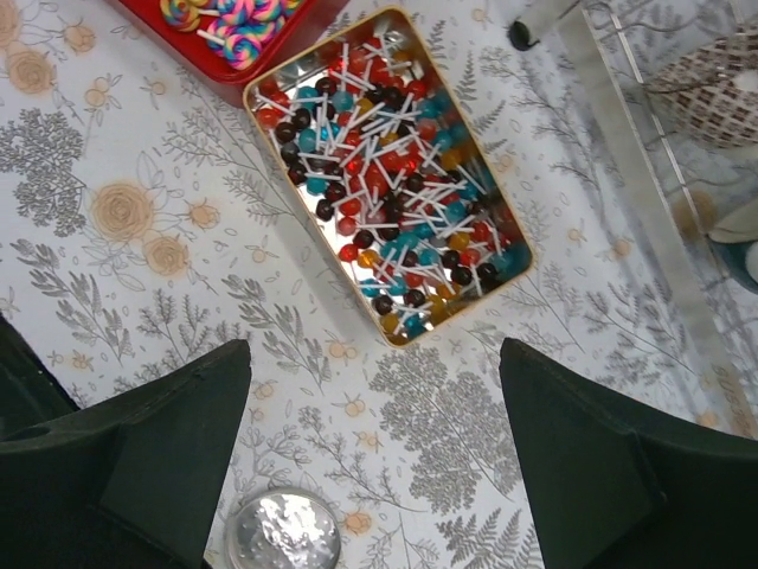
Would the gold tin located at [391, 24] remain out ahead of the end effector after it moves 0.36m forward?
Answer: No
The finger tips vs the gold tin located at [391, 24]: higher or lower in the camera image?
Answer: Lower
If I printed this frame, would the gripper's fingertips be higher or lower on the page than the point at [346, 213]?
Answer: Lower
